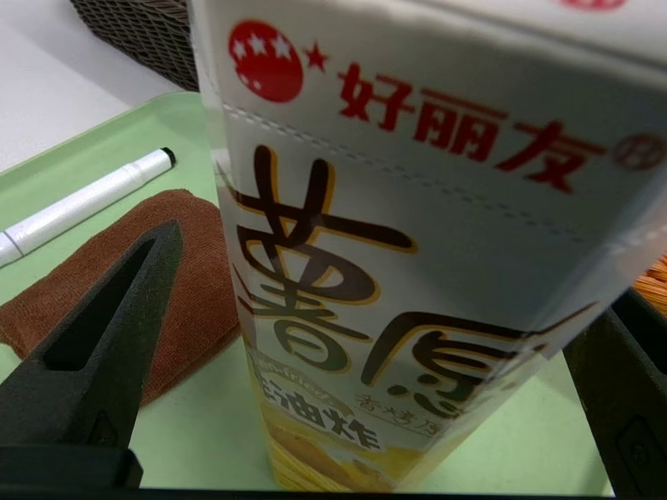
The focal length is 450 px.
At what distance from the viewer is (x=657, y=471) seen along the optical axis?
0.071 meters

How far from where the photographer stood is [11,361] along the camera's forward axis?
0.225 meters

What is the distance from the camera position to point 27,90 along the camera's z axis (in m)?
0.377

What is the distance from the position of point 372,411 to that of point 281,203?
51 mm

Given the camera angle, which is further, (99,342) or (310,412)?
(310,412)

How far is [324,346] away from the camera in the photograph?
0.254ft

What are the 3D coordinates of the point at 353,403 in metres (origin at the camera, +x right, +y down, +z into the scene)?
(0.004, 0.030, 0.089)

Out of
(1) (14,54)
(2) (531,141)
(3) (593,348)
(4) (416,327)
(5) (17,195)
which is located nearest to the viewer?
(2) (531,141)

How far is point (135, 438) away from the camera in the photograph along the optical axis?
0.207 metres

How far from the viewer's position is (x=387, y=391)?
0.078m

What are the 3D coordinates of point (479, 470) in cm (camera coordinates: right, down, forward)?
(6.8, 10.3, 21.2)

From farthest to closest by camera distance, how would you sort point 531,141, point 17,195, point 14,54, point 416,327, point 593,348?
point 14,54
point 17,195
point 593,348
point 416,327
point 531,141

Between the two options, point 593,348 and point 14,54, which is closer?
point 593,348

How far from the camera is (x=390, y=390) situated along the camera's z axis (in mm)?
78

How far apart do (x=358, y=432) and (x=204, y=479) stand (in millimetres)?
133

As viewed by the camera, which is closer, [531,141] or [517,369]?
[531,141]

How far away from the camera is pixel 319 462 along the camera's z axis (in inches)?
5.37

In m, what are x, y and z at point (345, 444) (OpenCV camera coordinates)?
(0.003, 0.048, 0.111)

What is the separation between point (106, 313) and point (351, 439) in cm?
6.2

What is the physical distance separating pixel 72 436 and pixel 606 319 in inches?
3.63

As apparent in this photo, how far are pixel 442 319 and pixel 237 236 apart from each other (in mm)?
31

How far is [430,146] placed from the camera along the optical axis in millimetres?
41

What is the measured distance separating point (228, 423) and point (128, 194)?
0.178 metres
